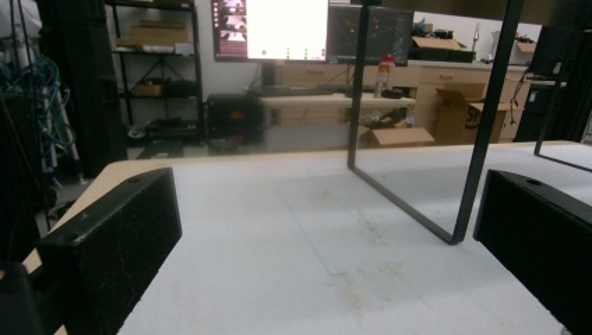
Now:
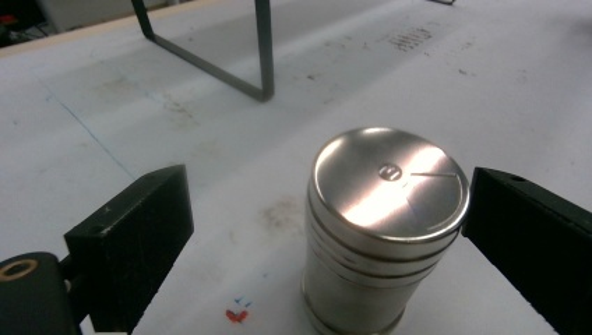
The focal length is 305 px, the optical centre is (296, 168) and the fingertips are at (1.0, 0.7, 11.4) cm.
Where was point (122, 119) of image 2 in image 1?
[323, 221]
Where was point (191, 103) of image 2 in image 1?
[381, 226]
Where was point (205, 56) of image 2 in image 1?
[396, 192]
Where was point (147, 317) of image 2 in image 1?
out of view
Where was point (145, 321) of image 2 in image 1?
out of view
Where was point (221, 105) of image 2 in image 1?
[408, 235]
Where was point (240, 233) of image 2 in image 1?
out of view
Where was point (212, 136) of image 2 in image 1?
[398, 259]
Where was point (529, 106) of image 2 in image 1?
out of view
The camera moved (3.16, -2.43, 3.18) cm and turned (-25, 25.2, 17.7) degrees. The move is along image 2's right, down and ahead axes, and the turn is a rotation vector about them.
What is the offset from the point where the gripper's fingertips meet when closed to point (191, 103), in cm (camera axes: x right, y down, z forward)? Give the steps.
Match in image 1: (381, 226)
Lens distortion: small
Without the rotation = (381, 226) rotated by (25, -25.2, -17.7) degrees = (237, 83)
Shift in x = 237 - 191 = 46 px
Pixels from centre = 237 - 296 = -59 px
Depth = (focal length · move right - pixels from centre · move ahead) / shift = (305 · 3.16 - (-59) · 3.18) / 46 = (963.8 - (-187.62)) / 46 = 1151.42 / 46 = 25.0 cm
Right of the camera = (x - centre x) · depth / focal length = (191 - 296) · 25.0 / 305 = -8.6 cm
Down from the camera = (y - centre y) · depth / focal length = (103 - 168) · 25.0 / 305 = -5.3 cm
Offset = (right, down, depth) - fingertips = (-8.6, -5.3, 25.0) - (1.0, 0.7, 11.4) = (-9.6, -6.0, 13.6) cm
Between the fingers? no
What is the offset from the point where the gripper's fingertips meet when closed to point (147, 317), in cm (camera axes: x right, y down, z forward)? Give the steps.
Match in image 1: out of view, so can't triangulate
Estimated depth ≈ 12.8 cm
Right of the camera ≈ -6.3 cm
Down from the camera ≈ 6.4 cm
Offset = (right, down, depth) - fingertips = (-6.3, 6.4, 12.8) - (1.0, 0.7, 11.4) = (-7.3, 5.7, 1.4) cm
Between the fingers? no
